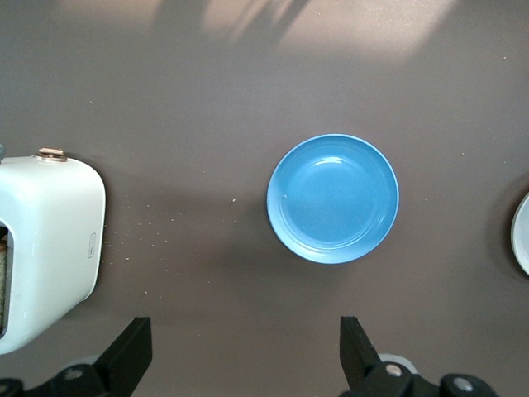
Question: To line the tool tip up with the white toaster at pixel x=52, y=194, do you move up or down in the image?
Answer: Up

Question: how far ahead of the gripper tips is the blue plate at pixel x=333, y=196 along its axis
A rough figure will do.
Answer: Roughly 34 cm

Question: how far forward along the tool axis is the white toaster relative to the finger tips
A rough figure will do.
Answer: Roughly 21 cm

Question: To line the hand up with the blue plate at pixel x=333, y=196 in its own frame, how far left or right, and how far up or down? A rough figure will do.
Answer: Right 11 cm, up 4 cm

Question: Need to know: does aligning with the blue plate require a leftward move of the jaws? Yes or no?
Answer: No

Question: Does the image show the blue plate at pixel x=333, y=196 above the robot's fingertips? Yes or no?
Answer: Yes

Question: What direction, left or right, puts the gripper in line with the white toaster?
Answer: Left

